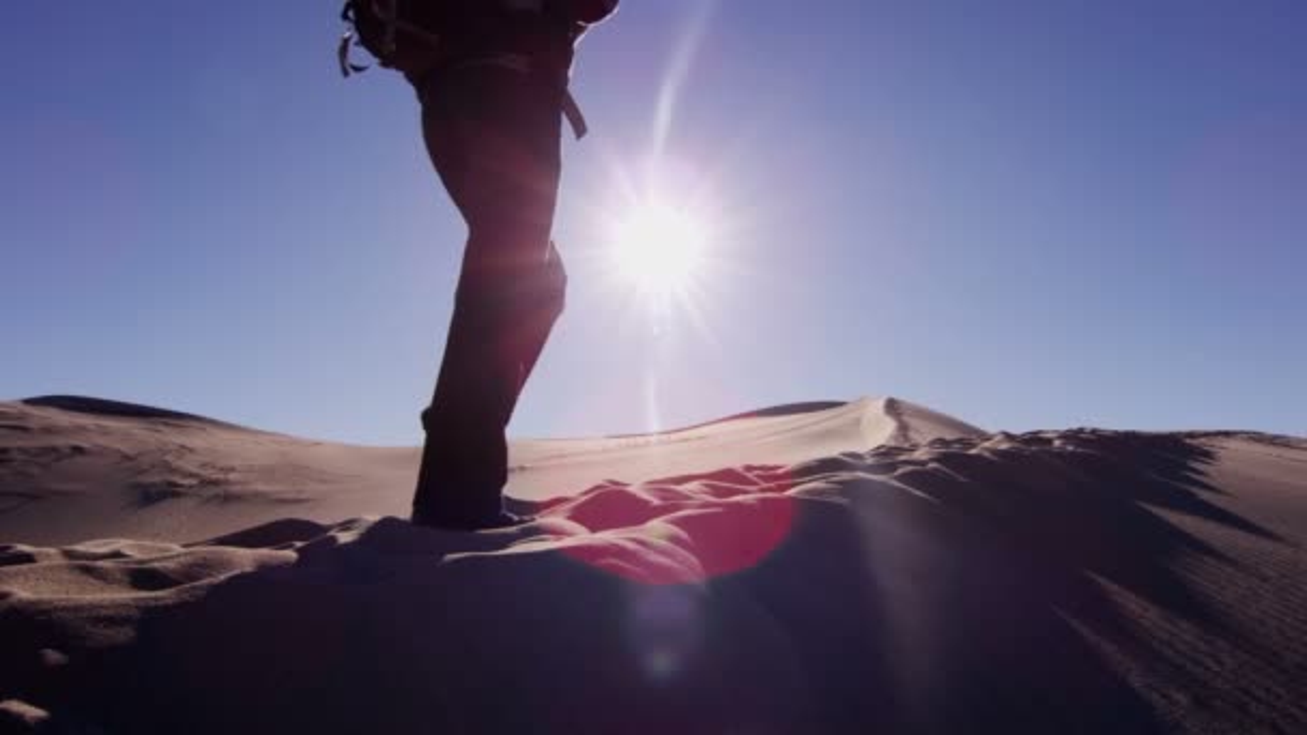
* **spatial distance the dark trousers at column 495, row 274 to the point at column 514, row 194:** 0.2 metres
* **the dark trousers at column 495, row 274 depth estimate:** 2.6 metres
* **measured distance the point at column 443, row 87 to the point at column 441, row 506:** 0.9 metres
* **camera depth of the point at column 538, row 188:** 2.6 metres
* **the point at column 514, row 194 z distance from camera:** 2.6 metres
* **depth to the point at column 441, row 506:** 2.5 metres
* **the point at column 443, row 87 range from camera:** 2.7 metres
